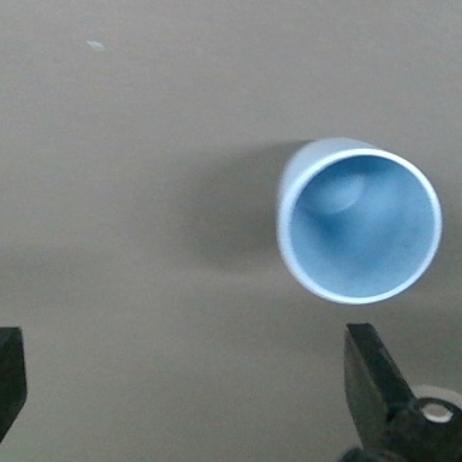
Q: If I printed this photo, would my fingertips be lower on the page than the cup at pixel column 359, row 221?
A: yes
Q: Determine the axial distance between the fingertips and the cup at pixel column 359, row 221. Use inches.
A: 7.2 in
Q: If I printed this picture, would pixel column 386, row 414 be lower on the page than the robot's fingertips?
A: yes
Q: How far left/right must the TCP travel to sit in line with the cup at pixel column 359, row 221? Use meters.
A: 0.097 m to the right
